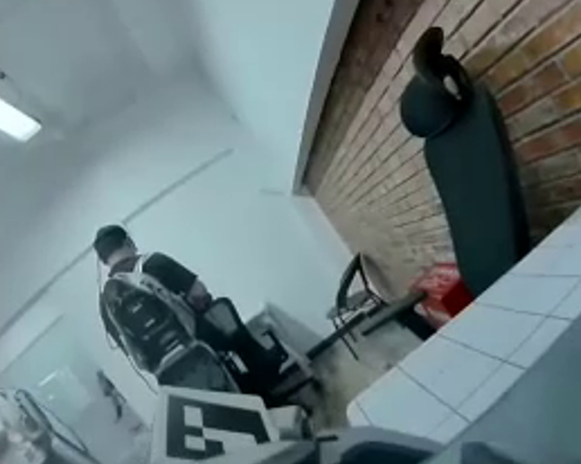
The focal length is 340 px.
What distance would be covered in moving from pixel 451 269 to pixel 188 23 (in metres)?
2.820

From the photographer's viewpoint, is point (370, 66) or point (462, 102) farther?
point (370, 66)

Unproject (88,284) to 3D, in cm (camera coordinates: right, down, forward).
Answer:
(-190.0, 44.4, 309.1)

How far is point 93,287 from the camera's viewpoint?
309.0 cm

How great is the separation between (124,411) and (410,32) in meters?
3.618

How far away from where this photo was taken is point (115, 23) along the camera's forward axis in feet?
7.994

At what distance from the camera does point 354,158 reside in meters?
1.709

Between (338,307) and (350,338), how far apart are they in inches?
21.21

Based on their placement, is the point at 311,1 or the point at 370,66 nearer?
the point at 311,1

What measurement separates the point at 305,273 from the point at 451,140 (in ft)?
8.410

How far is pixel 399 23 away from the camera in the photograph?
0.829 metres

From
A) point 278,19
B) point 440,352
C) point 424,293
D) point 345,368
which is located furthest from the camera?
point 345,368

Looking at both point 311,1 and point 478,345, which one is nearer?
point 478,345

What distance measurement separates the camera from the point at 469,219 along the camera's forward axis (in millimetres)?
685

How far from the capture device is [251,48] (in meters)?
1.660

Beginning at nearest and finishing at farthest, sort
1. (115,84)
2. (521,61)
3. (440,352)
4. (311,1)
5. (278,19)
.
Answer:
(440,352)
(521,61)
(311,1)
(278,19)
(115,84)

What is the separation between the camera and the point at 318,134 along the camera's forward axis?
1996mm

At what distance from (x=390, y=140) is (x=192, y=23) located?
2.150 m

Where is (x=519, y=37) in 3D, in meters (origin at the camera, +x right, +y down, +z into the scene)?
(0.415, -0.401, 0.523)

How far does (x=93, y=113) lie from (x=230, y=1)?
8.017 feet

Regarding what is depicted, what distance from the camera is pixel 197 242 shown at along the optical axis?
10.494 feet

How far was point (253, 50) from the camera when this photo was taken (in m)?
1.648

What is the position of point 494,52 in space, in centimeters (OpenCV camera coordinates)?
(40.8, -40.1, 60.2)
